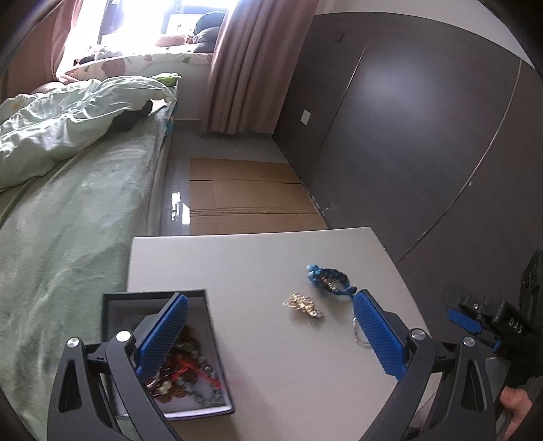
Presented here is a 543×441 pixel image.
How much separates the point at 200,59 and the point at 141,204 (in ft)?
4.453

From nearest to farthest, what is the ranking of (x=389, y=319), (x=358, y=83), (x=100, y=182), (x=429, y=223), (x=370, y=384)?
(x=389, y=319)
(x=370, y=384)
(x=100, y=182)
(x=429, y=223)
(x=358, y=83)

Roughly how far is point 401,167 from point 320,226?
53.7 cm

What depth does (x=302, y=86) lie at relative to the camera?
1.181 meters

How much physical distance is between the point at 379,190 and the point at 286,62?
1.160 meters

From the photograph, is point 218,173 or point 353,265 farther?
point 218,173

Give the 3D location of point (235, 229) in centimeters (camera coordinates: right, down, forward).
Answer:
(-16.0, -1.3, 91.9)

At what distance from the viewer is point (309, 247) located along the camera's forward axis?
0.335 metres

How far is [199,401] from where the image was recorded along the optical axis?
14.3 centimetres

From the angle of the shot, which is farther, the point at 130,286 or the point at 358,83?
the point at 358,83

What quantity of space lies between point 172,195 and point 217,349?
961mm

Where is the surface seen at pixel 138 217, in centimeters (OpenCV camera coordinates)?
(-24.4, -2.7, 32.9)

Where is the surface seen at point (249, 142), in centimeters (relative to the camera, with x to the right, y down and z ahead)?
(-17.3, -70.3, 153.2)

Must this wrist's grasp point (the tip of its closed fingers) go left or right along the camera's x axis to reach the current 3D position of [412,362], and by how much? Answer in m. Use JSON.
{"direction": "right", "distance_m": 0.049}

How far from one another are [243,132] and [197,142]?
43.5cm

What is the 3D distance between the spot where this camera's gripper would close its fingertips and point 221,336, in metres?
0.125

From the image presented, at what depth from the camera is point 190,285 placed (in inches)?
9.32

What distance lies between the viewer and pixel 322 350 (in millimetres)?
225

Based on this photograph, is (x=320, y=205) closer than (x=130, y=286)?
No

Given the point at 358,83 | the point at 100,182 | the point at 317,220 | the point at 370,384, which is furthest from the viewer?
the point at 317,220

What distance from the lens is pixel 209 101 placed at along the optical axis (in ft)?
3.951

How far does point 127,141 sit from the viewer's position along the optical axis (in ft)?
1.371

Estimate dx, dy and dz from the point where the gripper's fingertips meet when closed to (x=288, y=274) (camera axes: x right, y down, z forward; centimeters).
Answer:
(2.4, 2.5, 15.9)

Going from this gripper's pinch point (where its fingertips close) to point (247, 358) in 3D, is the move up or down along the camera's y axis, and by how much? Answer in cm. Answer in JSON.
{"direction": "down", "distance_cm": 10.4}

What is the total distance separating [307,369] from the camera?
0.204 metres

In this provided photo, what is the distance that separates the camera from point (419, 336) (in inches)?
2.39

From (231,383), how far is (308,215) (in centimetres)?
100.2
